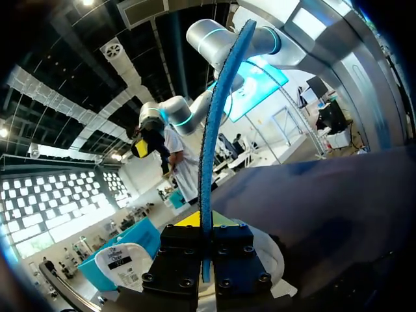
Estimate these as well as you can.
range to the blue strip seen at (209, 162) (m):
0.076
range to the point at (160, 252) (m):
0.064
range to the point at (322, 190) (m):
0.199
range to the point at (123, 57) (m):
2.485
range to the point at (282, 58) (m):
0.373
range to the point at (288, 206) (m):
0.251
